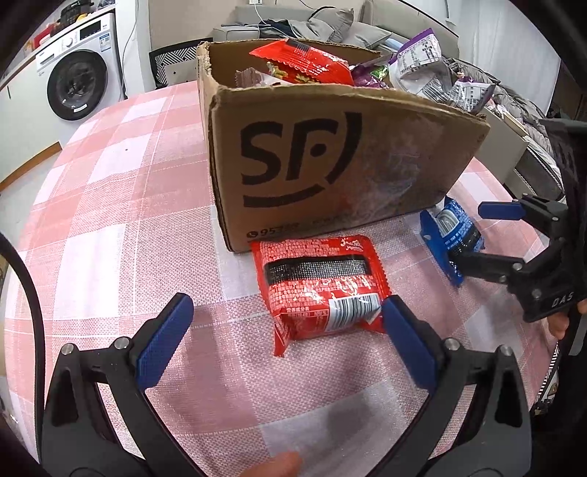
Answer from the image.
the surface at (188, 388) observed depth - 0.118 meters
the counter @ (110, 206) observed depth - 0.197 meters
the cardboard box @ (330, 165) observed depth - 0.126 meters
